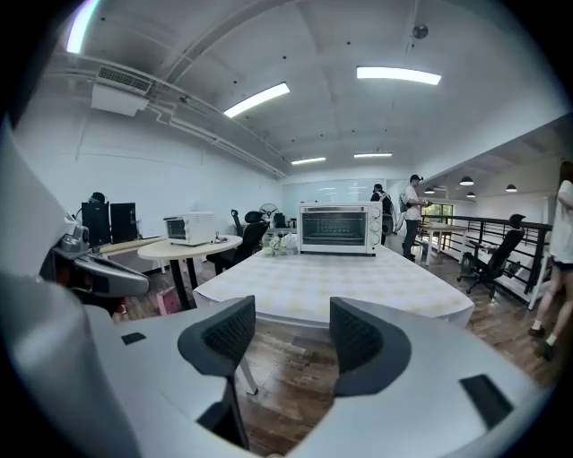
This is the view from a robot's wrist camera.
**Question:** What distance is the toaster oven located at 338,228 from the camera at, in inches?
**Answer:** Roughly 27in.

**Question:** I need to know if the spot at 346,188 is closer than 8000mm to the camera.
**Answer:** yes

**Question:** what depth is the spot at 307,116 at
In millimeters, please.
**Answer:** It's roughly 3399mm from the lens.

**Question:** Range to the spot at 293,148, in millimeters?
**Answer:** About 5346mm.

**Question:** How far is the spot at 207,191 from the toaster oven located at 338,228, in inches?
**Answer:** 147in

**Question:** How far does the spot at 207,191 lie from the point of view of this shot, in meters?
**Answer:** Around 3.35m.

